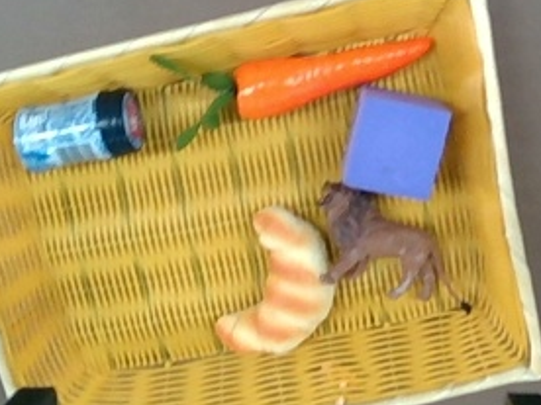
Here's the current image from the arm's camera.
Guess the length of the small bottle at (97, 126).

8.7 cm

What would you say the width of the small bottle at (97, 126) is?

4.3 cm

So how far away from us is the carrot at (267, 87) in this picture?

52.1 cm

